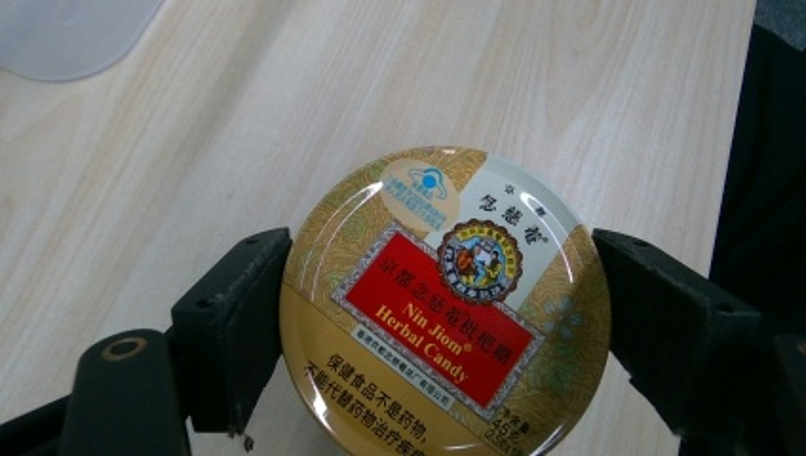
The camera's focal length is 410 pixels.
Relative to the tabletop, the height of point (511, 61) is 0 cm.
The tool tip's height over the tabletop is 3 cm.
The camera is 14 cm above the tabletop.
